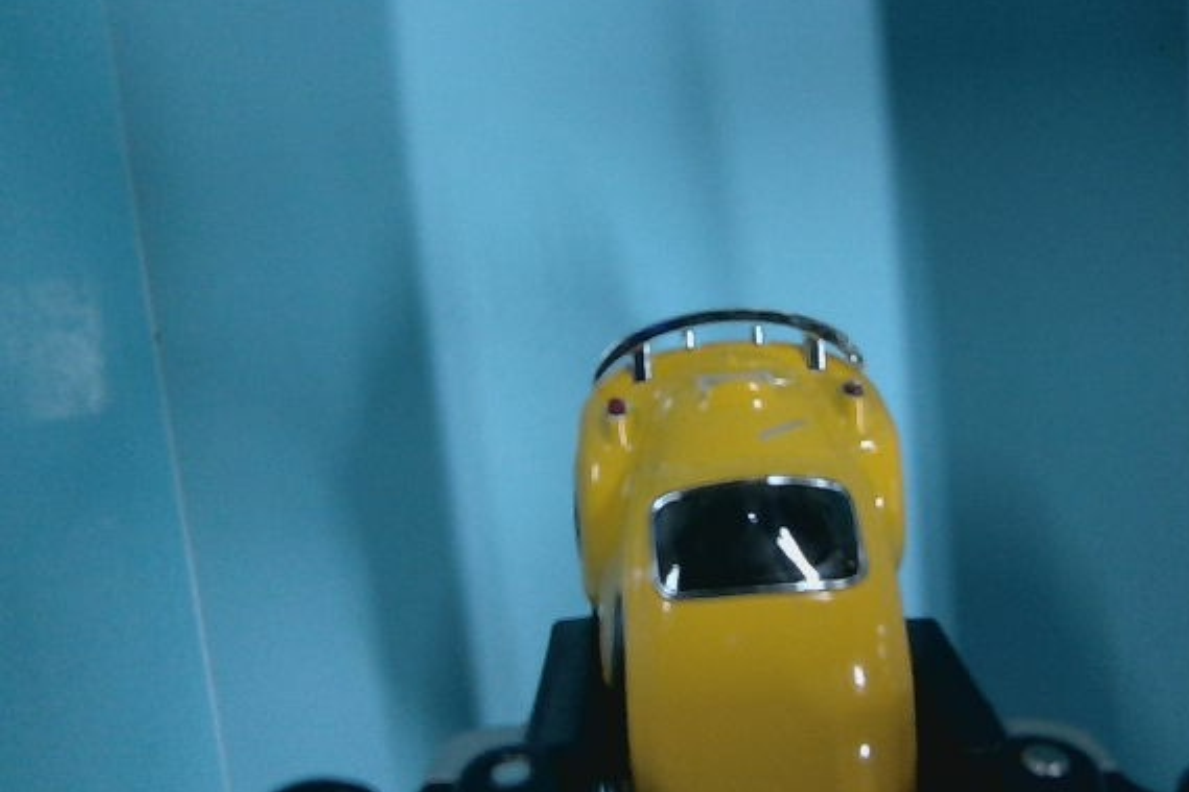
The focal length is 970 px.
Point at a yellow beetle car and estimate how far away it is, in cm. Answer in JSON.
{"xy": [740, 502], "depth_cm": 13.3}
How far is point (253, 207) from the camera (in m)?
0.203
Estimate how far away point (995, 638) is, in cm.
21.5
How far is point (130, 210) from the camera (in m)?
0.199
